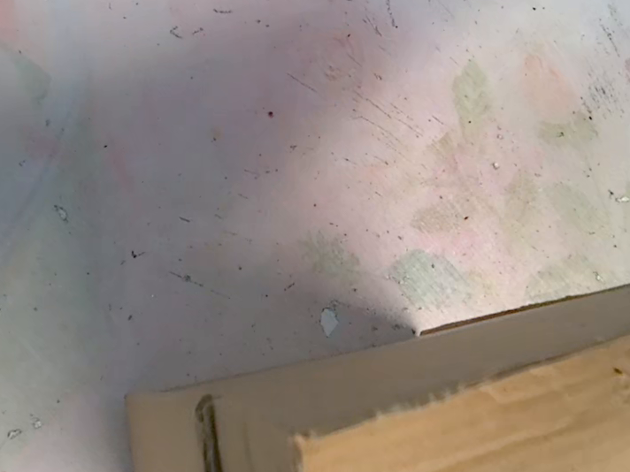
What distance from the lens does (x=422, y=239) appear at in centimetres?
33.8

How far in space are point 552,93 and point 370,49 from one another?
13.7cm

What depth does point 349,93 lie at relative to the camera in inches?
13.48

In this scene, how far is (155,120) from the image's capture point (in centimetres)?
29.2

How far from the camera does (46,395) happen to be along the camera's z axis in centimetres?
24.4

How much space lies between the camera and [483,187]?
0.364 metres

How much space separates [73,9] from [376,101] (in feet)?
0.560

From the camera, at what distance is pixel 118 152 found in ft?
0.921

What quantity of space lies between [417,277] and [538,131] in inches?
5.41

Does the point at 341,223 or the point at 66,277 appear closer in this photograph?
the point at 66,277

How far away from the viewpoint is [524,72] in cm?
40.2

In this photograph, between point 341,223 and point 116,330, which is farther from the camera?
point 341,223

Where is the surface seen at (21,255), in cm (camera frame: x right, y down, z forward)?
(-12.9, 0.8, 25.3)

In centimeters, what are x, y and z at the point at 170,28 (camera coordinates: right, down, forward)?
(-7.8, -10.2, 30.7)

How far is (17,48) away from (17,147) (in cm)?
4.7

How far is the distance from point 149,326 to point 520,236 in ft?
0.735

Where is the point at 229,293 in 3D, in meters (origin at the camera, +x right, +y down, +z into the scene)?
(-0.043, 0.026, 0.286)

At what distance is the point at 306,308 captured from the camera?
30.0 centimetres

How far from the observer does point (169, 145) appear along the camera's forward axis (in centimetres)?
29.2

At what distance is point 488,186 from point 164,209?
0.196 m
